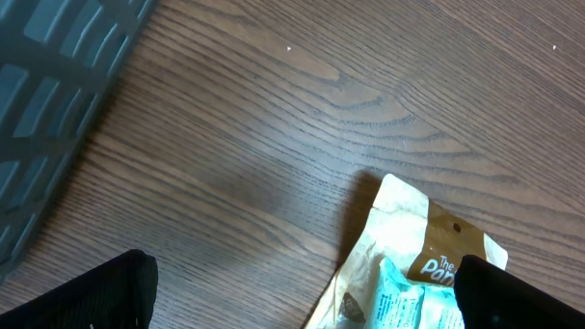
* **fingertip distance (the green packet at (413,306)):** 5.4 in
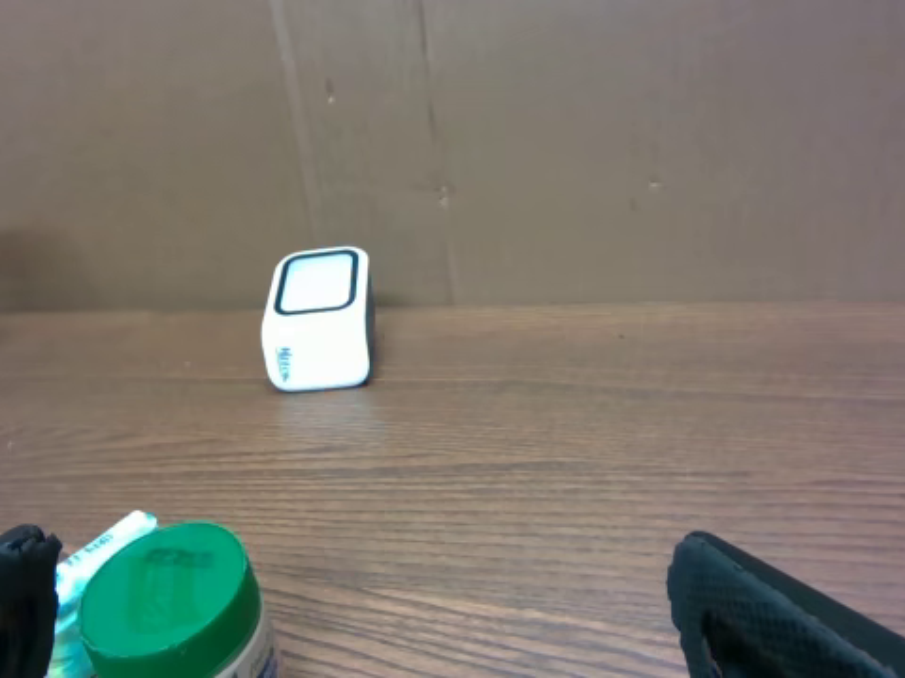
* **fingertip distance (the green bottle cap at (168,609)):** 6.5 in
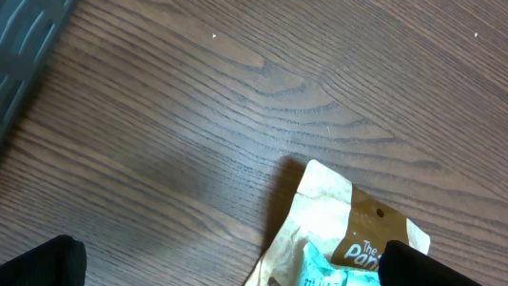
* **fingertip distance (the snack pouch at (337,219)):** 5.8 in
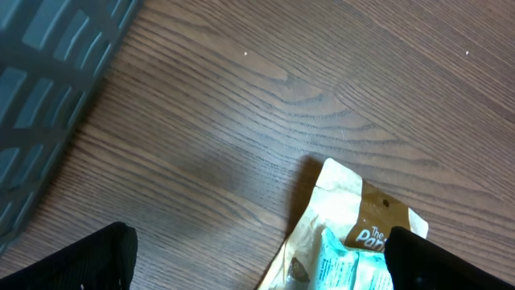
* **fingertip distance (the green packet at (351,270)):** 5.4 in
